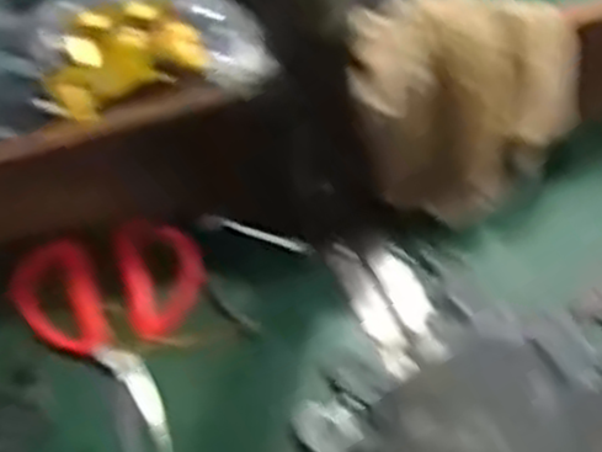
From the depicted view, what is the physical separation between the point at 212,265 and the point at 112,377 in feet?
0.329

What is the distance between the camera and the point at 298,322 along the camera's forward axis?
589mm

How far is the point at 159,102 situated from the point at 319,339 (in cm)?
17.2

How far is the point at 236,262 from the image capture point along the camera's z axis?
2.052 ft

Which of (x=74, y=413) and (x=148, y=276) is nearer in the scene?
(x=74, y=413)

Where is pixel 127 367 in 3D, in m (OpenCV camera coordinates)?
(-0.103, 0.084, 0.573)

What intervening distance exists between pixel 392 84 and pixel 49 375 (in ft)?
0.878

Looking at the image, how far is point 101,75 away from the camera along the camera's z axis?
0.610 meters

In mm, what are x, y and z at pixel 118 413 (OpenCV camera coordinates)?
(-105, 108, 554)

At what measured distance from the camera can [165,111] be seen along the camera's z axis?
584 mm

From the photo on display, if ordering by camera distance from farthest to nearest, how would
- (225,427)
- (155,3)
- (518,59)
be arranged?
1. (155,3)
2. (518,59)
3. (225,427)

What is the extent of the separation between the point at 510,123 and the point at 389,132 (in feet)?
0.252

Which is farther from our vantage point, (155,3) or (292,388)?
(155,3)

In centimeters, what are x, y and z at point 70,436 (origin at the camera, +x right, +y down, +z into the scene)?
(-13.0, 11.9, 54.5)

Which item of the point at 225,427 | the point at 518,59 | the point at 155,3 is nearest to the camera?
the point at 225,427

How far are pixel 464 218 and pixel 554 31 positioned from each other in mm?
133

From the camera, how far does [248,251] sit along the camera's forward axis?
0.630 m

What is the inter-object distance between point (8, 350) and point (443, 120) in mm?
300

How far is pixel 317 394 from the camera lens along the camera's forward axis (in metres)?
0.557

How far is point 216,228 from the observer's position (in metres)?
0.641

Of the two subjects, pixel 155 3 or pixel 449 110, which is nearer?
pixel 449 110

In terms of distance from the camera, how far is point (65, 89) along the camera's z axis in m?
0.610

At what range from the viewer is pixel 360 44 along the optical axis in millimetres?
564
